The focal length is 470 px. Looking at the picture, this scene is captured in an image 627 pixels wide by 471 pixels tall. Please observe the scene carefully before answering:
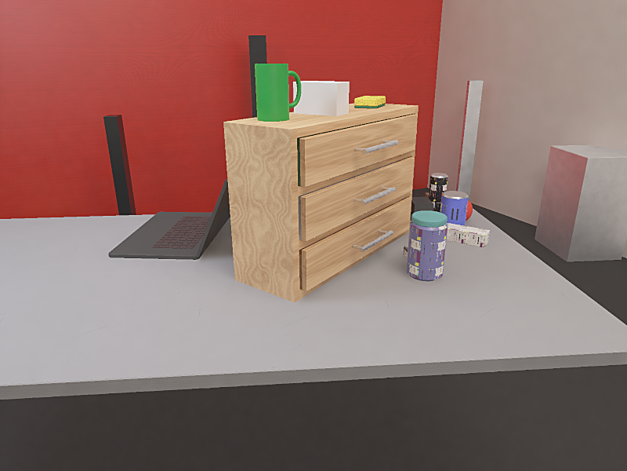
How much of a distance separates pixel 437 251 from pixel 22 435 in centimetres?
169.2

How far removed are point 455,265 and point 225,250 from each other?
597 millimetres

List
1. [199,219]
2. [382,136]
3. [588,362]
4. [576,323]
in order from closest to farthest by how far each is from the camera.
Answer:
[588,362] → [576,323] → [382,136] → [199,219]

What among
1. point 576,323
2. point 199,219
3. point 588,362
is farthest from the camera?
point 199,219

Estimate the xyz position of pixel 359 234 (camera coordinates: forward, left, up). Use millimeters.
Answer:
(1124, -110, 3)

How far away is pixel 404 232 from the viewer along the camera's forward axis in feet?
4.46

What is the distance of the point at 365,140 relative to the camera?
3.466ft

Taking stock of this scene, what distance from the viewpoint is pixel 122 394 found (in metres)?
1.97

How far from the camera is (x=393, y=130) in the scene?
1148mm

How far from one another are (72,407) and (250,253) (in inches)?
53.72

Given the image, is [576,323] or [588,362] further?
[576,323]

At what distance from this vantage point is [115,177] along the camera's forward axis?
8.751 ft

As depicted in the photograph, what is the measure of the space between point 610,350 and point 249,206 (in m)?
0.72

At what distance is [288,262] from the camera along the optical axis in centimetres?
96.6

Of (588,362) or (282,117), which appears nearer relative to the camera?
(588,362)

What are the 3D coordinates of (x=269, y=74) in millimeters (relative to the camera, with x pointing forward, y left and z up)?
(933, 88, 320)

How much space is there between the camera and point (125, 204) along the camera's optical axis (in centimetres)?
272.6

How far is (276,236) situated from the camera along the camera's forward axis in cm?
96.5

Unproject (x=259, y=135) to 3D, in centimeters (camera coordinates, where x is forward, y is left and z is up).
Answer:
(91.4, 10.6, 19.4)

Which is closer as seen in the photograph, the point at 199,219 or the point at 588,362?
the point at 588,362

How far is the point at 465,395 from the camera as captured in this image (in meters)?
1.95

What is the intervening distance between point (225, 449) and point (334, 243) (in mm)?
1051

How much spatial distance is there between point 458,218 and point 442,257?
32.3 cm
